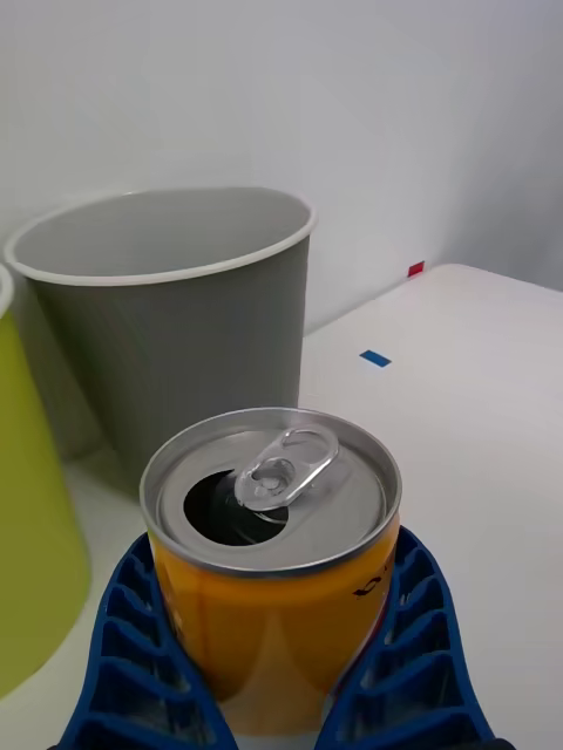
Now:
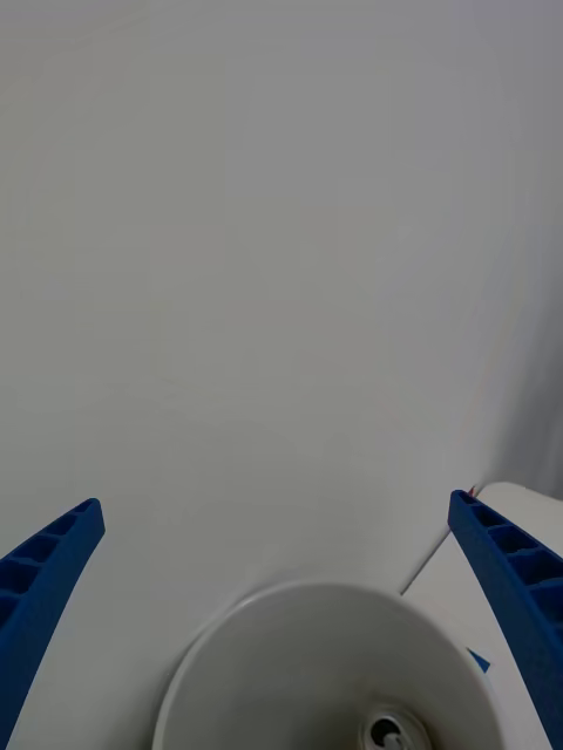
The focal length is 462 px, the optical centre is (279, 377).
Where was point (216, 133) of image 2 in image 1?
out of view
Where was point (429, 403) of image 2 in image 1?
[355, 98]
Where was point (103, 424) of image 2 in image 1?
out of view
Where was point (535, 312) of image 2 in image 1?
[505, 65]
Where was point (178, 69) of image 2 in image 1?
out of view
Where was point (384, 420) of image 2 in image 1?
[293, 77]
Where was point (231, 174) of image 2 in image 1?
out of view
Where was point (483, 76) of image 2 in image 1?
out of view
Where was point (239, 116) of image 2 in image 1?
out of view
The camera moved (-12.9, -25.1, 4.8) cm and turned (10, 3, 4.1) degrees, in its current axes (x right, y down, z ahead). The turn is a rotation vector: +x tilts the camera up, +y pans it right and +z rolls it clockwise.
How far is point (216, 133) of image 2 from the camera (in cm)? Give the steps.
Same point in image 1: out of view, so can't triangulate
Depth by eye: about 22.9 cm
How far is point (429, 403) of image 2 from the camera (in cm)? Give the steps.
Same point in image 1: (355, 98)
Lens distortion: small
Without the rotation = (355, 98) rotated by (-10, -3, -4.1) degrees = (309, 196)
Disparity in y = 196 - 403 = -207 px
Pixels from centre = 196 - 377 = -181 px
Depth = (focal length * move down - pixels from centre * move ahead) / disparity = (462 * (-25.1) - (-181) * 4.8) / (-207) = (-11596.2 - (-868.8)) / (-207) = -10727.4 / (-207) = 51.8 cm
